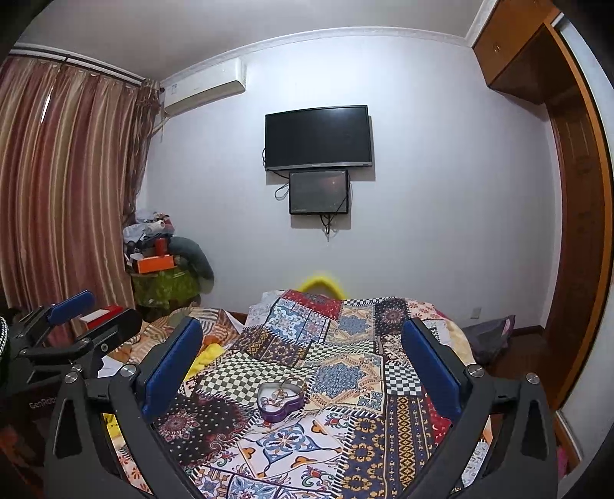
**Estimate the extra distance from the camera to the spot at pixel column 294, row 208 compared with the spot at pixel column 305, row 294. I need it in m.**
0.54

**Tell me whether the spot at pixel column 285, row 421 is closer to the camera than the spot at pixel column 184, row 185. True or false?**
True

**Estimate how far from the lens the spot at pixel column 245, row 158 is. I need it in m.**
1.67

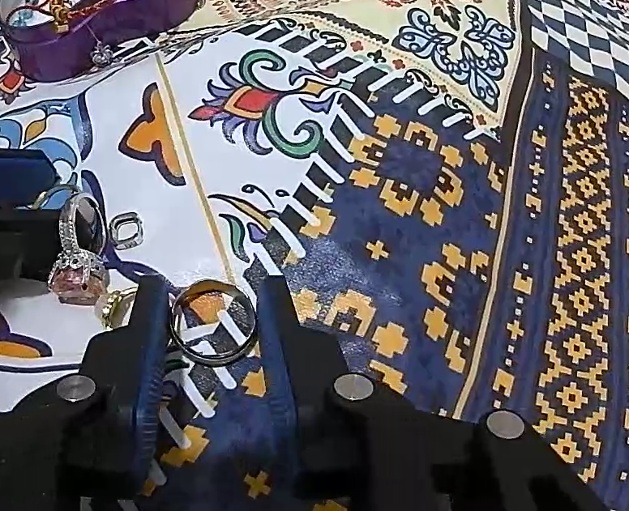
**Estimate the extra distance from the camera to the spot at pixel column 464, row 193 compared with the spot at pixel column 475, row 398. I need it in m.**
0.03

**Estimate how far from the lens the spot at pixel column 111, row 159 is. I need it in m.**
0.14

